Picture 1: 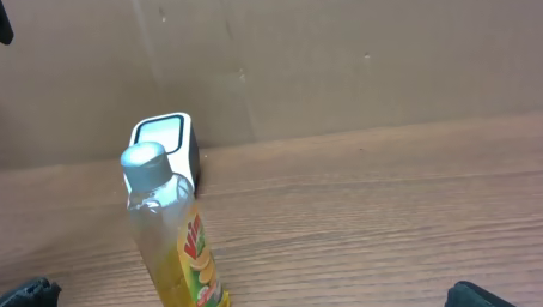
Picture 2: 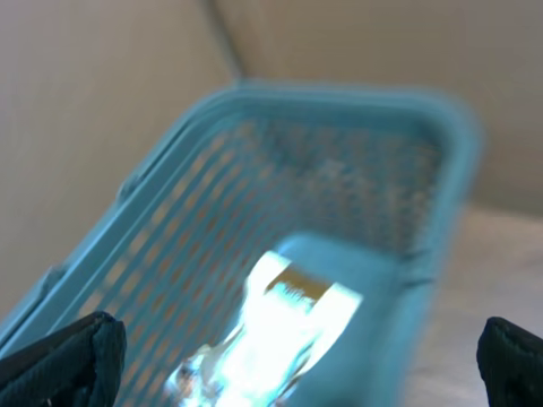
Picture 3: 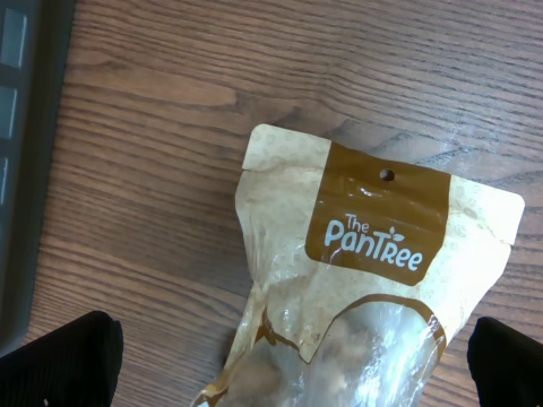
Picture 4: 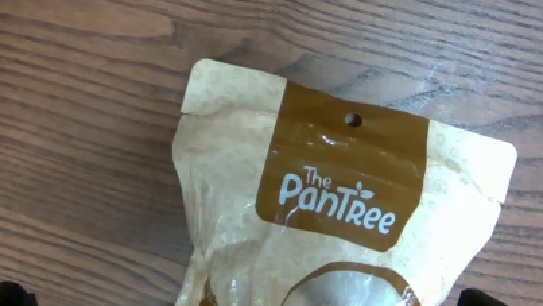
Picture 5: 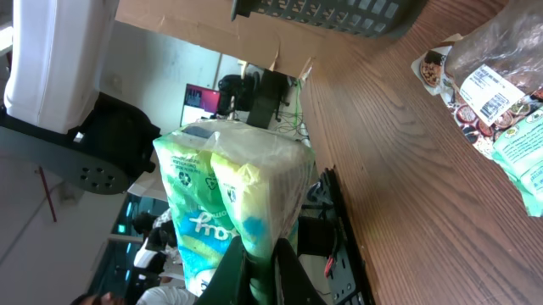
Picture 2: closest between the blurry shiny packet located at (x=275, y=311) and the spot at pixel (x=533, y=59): spot at pixel (x=533, y=59)
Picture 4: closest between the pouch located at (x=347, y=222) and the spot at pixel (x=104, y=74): pouch located at (x=347, y=222)
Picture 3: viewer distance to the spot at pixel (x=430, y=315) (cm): 19.6
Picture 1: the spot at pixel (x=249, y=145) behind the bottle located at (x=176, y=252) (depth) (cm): 37.6
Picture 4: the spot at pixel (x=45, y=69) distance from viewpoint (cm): 22.3
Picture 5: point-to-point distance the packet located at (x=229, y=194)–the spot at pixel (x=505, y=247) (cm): 28.9
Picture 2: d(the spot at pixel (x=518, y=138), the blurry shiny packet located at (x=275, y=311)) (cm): 36.4
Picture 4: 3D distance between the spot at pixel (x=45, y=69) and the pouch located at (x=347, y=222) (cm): 17.2
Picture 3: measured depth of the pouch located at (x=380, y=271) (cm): 18.4
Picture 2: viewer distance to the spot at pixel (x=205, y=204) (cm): 44.3
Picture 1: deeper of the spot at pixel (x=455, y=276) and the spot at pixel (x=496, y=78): spot at pixel (x=496, y=78)
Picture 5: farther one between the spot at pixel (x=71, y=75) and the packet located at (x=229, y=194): spot at pixel (x=71, y=75)
